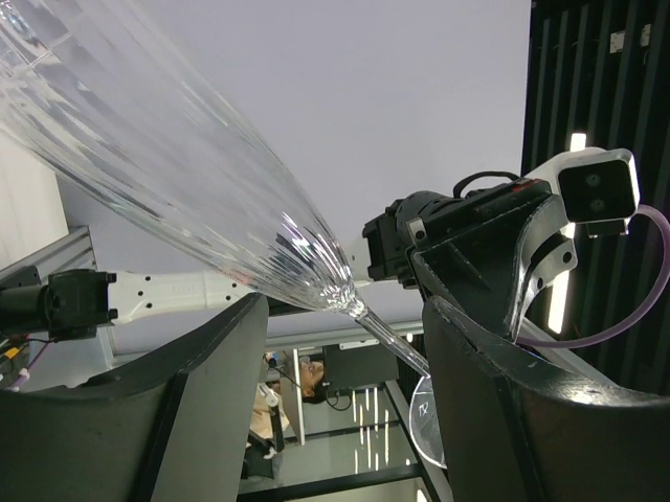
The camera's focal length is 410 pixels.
Please tell me the depth of pixel (403,101) as seen from the camera. A rough figure will do.
about 824 millimeters
Depth estimate for pixel (364,416), please. A rough figure will do.
about 4715 millimeters
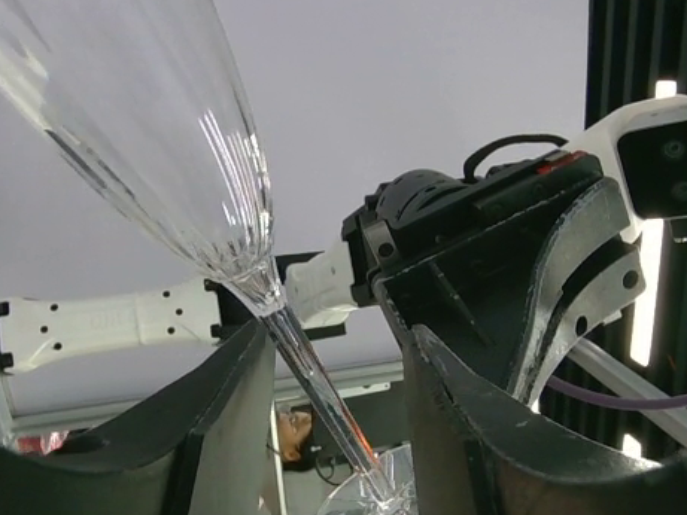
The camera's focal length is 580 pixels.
Please tell me the depth of pixel (651,58) as seen from the camera. A rough figure will do.
about 2772 millimeters
Depth estimate for pixel (683,353), please. A rough figure will do.
about 2723 millimeters
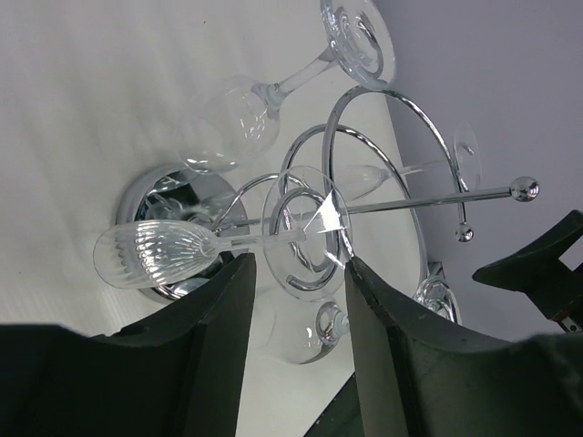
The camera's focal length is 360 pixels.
Please tell me the depth of pixel (79,161) as seen from the camera. A rough figure will do.
about 305 millimeters
Depth estimate for pixel (173,218), please. A rough figure will do.
about 347 millimeters
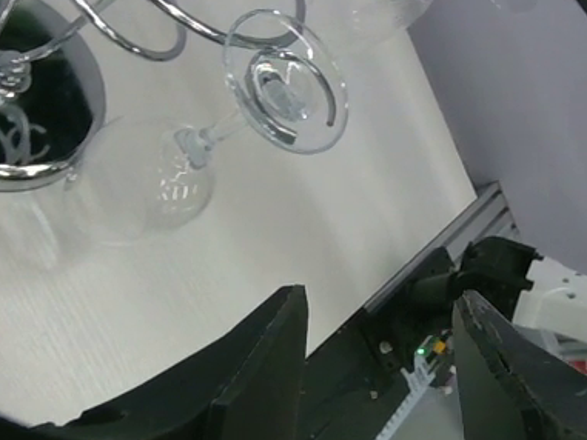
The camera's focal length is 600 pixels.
Please tell me the depth of pixel (330,368) as seen from the camera. A rough figure will do.
about 584 millimeters
Depth estimate for pixel (433,102), please. A rough figure will do.
about 833 millimeters
